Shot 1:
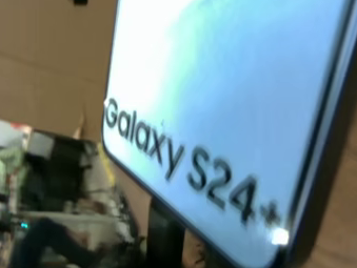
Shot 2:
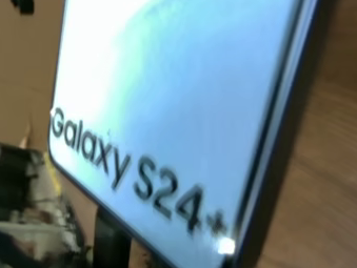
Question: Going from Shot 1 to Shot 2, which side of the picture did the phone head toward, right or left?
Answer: left

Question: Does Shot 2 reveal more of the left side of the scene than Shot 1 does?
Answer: no

